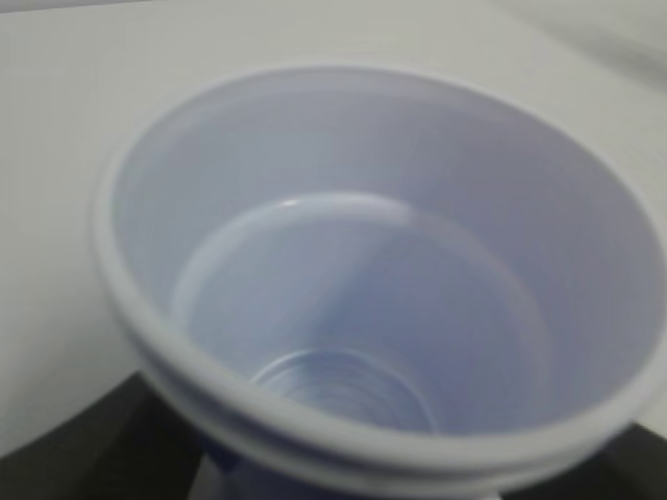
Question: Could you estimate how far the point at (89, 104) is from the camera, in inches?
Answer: Roughly 9.1 in from the viewpoint.

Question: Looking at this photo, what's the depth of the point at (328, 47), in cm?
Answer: The point at (328, 47) sits about 30.3 cm away.

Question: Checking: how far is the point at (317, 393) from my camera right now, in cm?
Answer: About 13.8 cm.

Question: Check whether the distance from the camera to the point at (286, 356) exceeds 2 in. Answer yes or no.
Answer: Yes.

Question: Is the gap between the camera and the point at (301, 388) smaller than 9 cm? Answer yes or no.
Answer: No.

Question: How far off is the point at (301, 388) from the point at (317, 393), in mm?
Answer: Around 4 mm, point to point.

